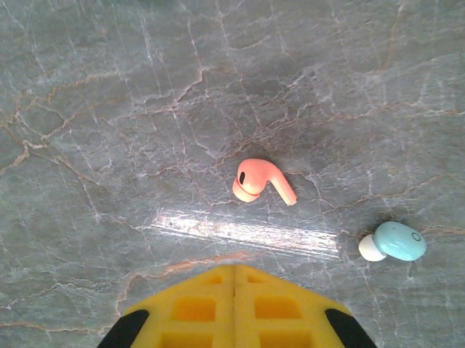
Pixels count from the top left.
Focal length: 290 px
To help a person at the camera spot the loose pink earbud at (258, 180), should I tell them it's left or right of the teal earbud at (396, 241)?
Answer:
left
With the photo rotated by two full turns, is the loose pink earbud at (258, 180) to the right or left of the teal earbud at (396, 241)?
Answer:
left
